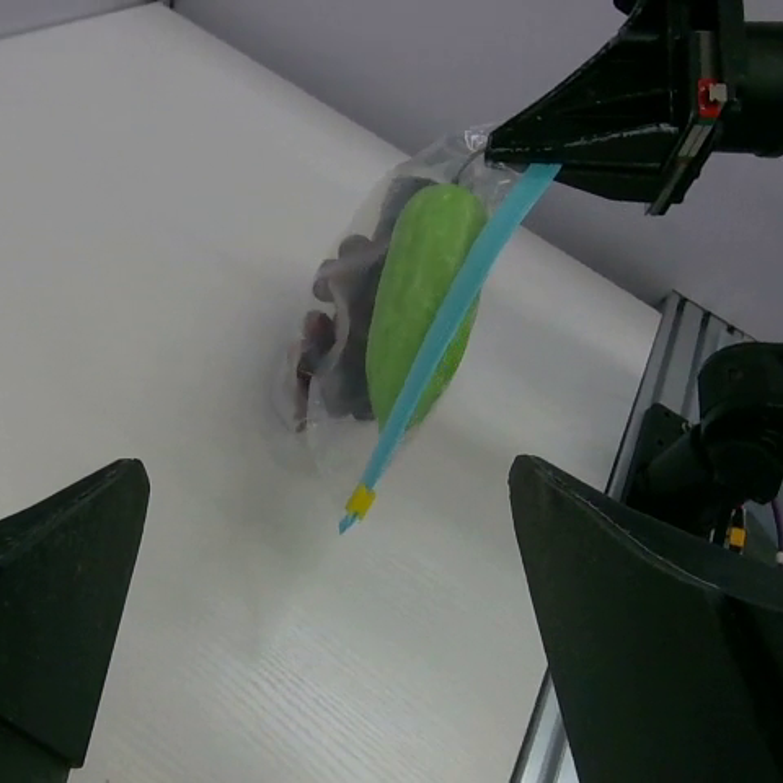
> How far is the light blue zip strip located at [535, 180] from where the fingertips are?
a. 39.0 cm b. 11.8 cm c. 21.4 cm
c
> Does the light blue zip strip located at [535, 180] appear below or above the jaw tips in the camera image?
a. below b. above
b
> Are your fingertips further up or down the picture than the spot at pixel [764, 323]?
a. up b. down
b
